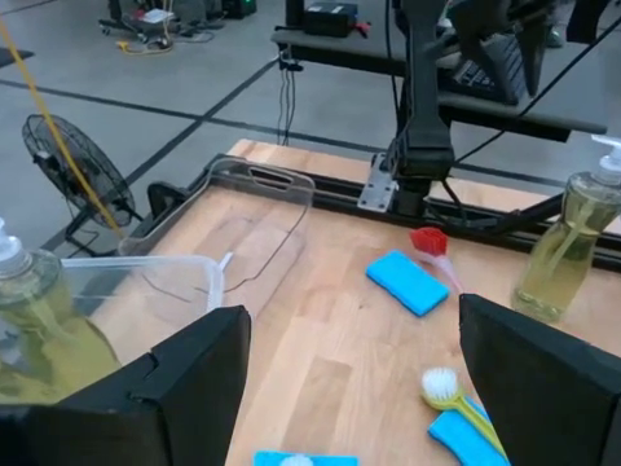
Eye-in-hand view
> In this image, is the point at (54, 42) over 8000 millimetres away from the camera? Return a boolean.
False
> Which is the more faraway one, the point at (148, 341) or the point at (481, 221)?
point at (481, 221)
> If I'm looking through this camera, how far away is the point at (431, 30) in mm? No need to be exact.
599
> closer one? the point at (57, 55) / the point at (98, 118)
point at (98, 118)
> Give me the depth of the point at (467, 256). Use mm. No need to be exact.
650
> What's the length of the vector from the point at (98, 118) to the point at (431, 30) in mm? No need to be exact.
2872
